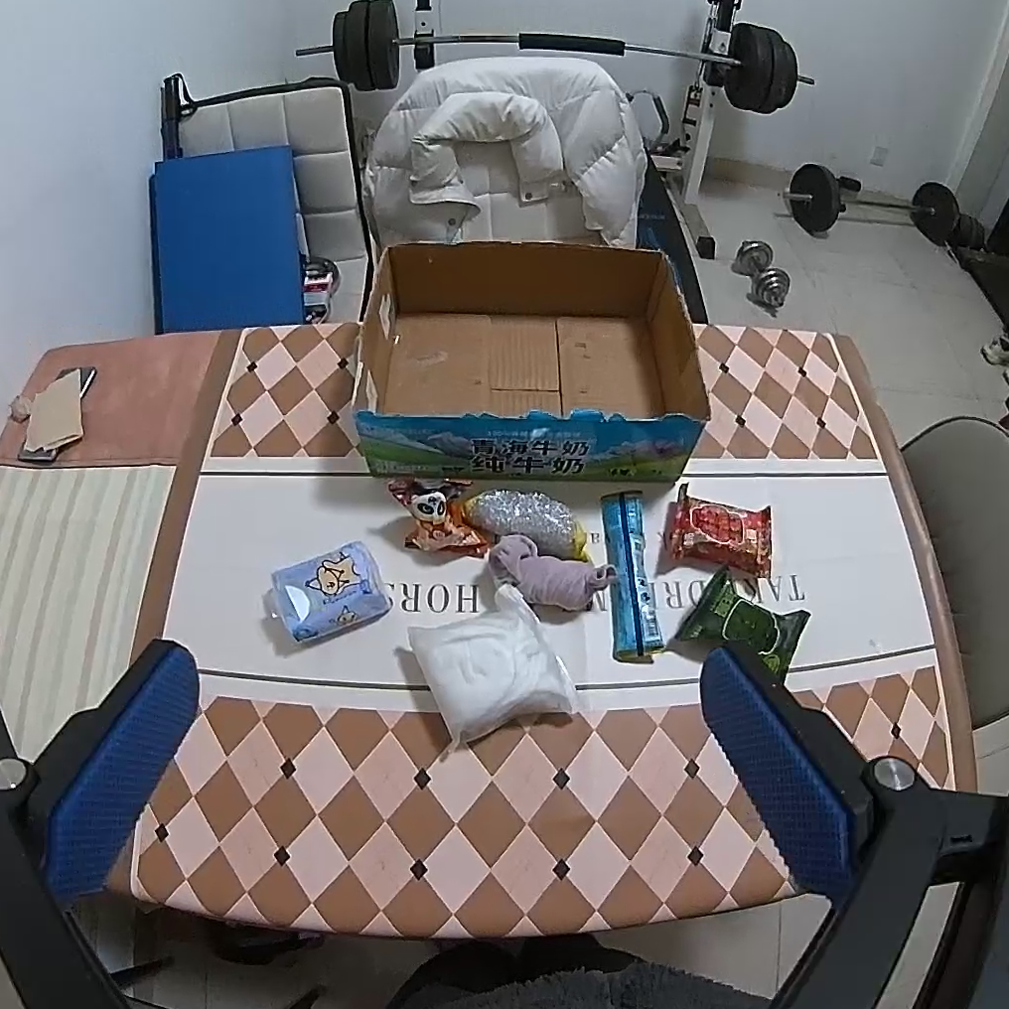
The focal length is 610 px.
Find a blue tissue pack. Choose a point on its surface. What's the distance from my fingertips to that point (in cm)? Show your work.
Where the fingertips would meet: at (448, 623), depth ≈ 13.1 cm
Blue tissue pack: at (336, 589), depth ≈ 53.0 cm
Forward = object depth - fingertip depth = 53.0 - 13.1 = 39.9 cm
Right of the fingertips ≈ -10.0 cm
Down from the fingertips ≈ 7.6 cm
Total distance = sqrt(forward^2 + right^2 + down^2) = sqrt(39.9^2 + (-10.0)^2 + 7.6^2) = 41.8 cm
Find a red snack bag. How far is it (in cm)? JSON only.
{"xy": [705, 531], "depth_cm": 53.7}
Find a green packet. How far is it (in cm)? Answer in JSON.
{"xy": [722, 616], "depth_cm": 48.0}
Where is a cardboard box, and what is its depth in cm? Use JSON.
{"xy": [545, 360], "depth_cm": 68.9}
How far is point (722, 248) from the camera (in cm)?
190.9
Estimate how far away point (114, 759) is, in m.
0.079
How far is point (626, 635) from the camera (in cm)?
50.9
